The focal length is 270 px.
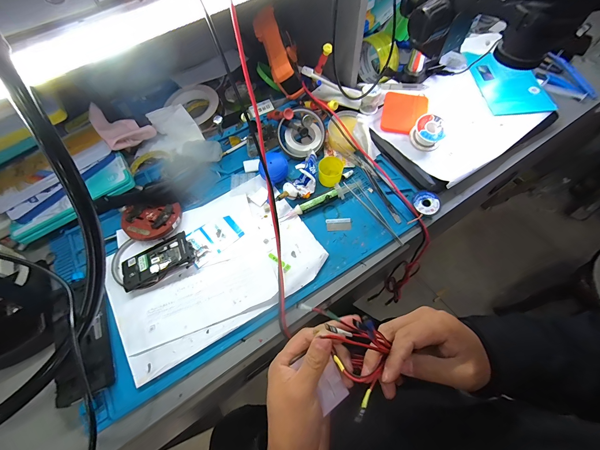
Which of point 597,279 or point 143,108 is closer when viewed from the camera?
point 143,108

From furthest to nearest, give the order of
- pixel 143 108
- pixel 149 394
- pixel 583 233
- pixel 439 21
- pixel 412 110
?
pixel 583 233, pixel 143 108, pixel 412 110, pixel 439 21, pixel 149 394

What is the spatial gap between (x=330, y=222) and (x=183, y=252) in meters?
0.225

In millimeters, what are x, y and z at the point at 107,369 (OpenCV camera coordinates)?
(-238, 179, 339)

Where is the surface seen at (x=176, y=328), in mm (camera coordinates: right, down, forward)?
(-164, 138, 366)

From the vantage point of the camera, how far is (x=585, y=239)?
127.6cm

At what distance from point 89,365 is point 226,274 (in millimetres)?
189

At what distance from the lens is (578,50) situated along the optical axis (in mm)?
581

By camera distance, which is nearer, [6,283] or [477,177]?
[6,283]

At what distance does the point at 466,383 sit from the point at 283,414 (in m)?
0.164

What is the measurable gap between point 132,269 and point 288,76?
0.408 metres

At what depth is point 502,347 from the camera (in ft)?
0.993

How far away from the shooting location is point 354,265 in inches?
15.97

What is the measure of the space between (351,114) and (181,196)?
1.090 feet

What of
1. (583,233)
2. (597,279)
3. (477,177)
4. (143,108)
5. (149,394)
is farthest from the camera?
(583,233)

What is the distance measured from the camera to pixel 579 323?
0.318 m

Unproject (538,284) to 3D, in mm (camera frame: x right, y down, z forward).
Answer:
(969, 241, 1116)

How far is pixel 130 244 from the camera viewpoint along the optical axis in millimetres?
433

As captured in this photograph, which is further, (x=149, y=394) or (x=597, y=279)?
(x=597, y=279)

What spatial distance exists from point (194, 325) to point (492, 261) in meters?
1.387

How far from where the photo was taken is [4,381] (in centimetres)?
34.4

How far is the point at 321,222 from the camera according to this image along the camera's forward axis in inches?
17.38

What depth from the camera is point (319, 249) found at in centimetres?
41.7
